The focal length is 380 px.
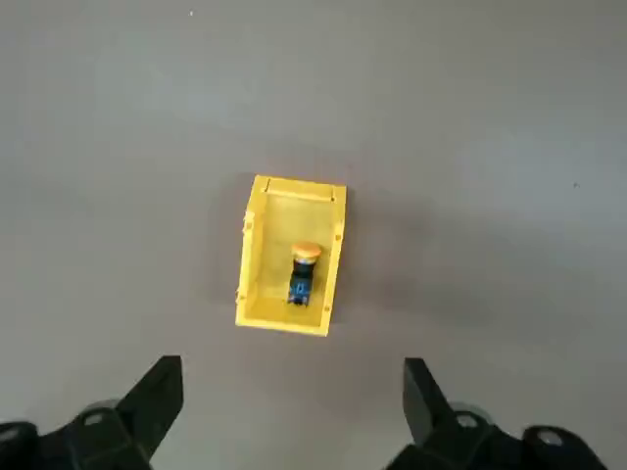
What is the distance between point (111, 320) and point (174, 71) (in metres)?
0.355

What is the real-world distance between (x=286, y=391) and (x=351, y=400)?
99 mm

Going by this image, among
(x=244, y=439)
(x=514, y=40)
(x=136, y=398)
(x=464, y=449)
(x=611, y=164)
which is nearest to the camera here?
(x=464, y=449)

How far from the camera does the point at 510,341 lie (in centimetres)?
55.0

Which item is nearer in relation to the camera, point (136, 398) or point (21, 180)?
point (136, 398)

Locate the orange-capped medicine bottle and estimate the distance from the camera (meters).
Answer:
(301, 273), 0.495 meters

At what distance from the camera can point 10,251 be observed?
0.522 m

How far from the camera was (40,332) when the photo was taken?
549mm

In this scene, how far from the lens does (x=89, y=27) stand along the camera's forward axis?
0.459 metres

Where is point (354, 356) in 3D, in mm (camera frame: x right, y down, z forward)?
(57, 171, 556)

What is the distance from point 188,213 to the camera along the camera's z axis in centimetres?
51.0

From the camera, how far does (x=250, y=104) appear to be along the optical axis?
1.570ft

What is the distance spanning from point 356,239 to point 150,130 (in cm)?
30.3

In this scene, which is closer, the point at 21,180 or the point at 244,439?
the point at 21,180

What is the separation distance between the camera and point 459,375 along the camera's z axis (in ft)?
1.846

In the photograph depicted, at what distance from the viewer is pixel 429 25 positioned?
458mm

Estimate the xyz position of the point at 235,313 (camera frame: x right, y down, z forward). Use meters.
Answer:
(-0.113, 0.105, 0.542)

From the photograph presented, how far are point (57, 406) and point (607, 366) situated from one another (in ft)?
2.731
